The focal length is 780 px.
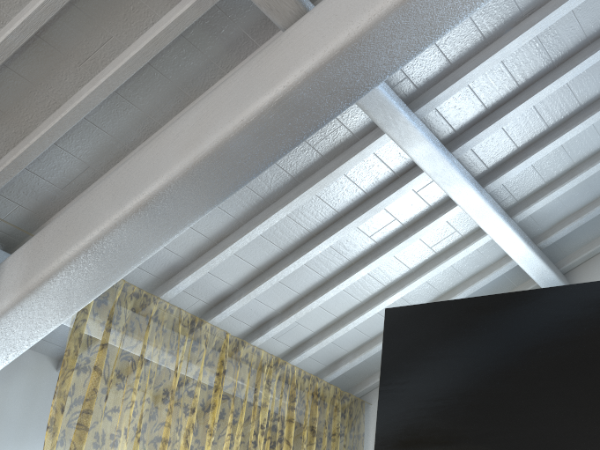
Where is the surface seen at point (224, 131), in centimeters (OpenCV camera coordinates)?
(-30, -38, 314)

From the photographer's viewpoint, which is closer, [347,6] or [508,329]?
[347,6]

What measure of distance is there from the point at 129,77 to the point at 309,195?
1255mm

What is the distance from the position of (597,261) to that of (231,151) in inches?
131

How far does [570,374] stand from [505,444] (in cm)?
43

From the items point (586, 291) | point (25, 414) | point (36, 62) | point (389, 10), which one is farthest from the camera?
point (25, 414)

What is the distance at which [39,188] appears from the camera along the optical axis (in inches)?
151

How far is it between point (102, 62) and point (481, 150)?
2.18 meters

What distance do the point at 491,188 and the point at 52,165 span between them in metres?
2.48

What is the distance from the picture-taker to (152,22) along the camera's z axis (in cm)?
333

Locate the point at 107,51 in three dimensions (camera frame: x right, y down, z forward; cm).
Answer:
(-83, -75, 338)

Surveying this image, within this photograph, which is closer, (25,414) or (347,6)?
(347,6)

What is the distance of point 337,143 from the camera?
4125 millimetres

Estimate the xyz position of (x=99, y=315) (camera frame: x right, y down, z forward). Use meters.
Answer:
(-2.55, 1.15, 9.93)

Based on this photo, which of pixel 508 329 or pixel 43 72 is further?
pixel 508 329

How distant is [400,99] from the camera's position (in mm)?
3881

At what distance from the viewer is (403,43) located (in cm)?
301

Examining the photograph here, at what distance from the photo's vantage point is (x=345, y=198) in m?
4.47

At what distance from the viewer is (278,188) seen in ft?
14.0

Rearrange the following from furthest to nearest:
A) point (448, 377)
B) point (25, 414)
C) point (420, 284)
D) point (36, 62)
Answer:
point (420, 284)
point (25, 414)
point (448, 377)
point (36, 62)

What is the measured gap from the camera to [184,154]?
322cm

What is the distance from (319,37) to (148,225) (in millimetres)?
1094

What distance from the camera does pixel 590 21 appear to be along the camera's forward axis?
12.9 ft
